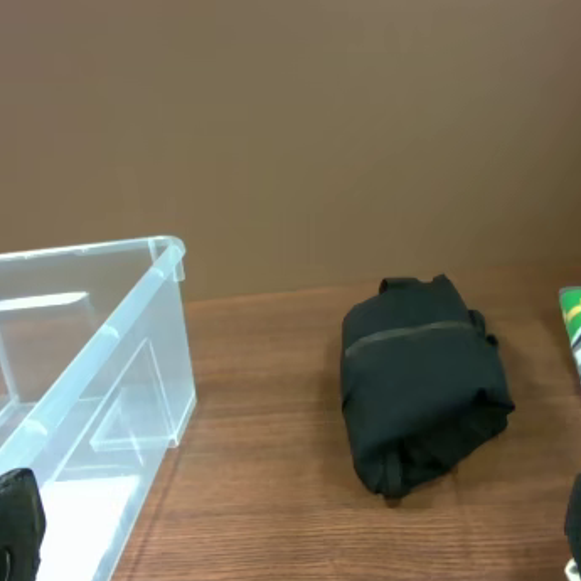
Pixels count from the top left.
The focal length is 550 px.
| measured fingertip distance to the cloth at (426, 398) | 23.6 centimetres |
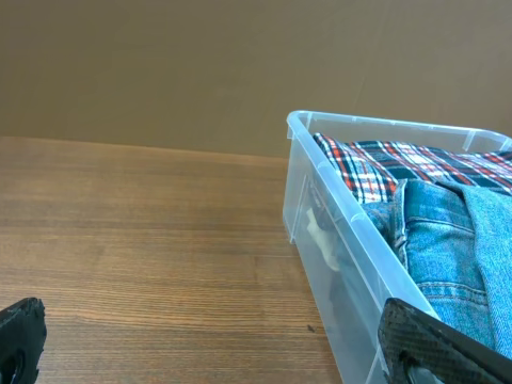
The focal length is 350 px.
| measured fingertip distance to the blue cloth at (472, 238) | 20.0 centimetres |
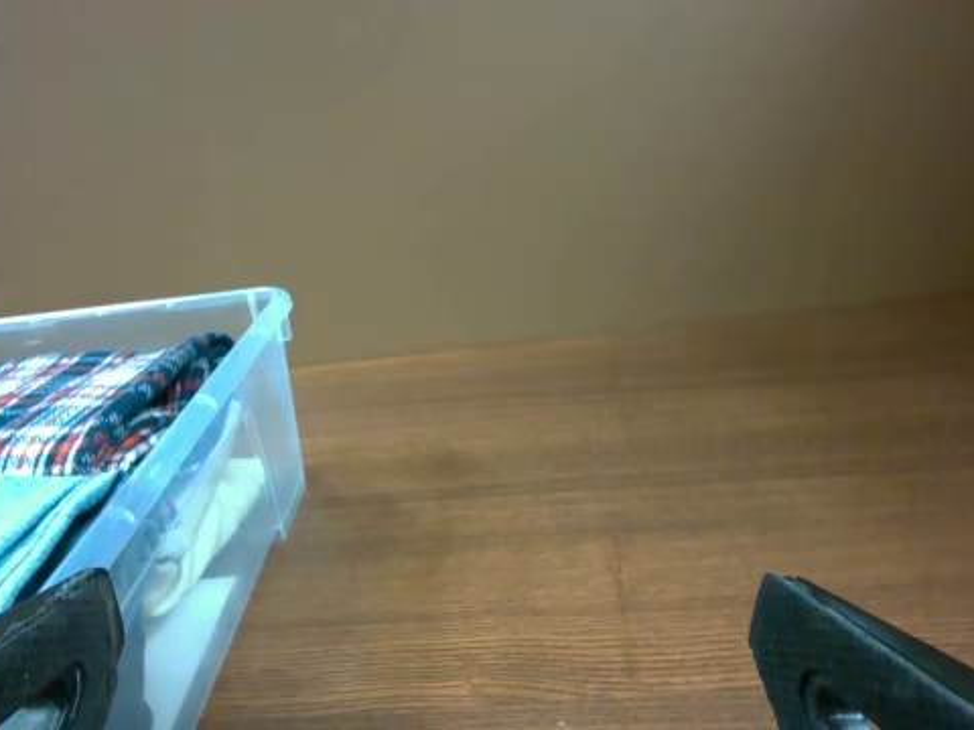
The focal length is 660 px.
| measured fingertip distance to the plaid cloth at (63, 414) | 29.3 centimetres |
